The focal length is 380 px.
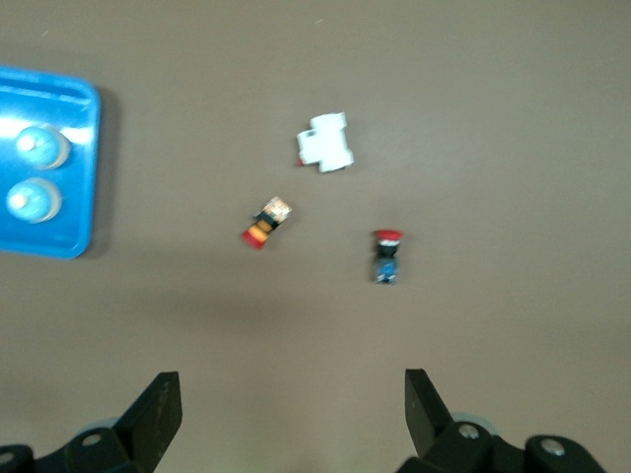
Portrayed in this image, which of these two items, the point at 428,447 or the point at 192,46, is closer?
the point at 428,447

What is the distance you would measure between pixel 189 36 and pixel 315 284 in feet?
1.358

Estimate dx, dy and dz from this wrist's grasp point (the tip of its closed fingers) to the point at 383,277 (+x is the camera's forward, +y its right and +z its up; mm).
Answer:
(399, 107, 2)

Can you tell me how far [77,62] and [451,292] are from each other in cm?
66.6

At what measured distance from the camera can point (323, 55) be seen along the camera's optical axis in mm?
559

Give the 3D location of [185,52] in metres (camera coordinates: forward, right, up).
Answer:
(0.559, -0.195, 0.274)

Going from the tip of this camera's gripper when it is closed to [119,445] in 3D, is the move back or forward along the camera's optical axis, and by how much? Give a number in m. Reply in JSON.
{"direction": "back", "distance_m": 0.063}

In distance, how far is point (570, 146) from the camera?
57.2cm

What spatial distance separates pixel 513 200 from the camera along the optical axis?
0.583 m

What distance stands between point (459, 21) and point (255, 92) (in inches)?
12.43

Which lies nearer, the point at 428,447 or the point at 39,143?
the point at 428,447

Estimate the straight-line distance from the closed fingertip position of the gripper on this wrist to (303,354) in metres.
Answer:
0.469

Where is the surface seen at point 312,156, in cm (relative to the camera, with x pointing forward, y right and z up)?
(54.3, -0.8, 11.6)

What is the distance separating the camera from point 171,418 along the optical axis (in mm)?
139

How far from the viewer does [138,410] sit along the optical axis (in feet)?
0.387

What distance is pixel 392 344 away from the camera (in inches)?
24.09

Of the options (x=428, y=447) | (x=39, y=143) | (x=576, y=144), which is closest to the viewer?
(x=428, y=447)

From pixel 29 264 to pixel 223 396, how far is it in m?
0.374

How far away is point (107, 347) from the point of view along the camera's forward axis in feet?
2.015

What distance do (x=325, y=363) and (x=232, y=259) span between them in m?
0.224

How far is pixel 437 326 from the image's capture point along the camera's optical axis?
1.993 ft

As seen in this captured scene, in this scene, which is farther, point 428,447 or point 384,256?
point 384,256

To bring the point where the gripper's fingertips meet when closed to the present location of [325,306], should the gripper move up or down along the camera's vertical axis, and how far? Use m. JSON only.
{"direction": "down", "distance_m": 0.049}

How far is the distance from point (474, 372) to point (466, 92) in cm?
44.1

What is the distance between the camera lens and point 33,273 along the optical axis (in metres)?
0.600

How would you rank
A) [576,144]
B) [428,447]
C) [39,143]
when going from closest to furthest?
1. [428,447]
2. [39,143]
3. [576,144]

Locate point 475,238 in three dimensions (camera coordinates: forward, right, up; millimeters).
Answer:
(590, 245, -1)
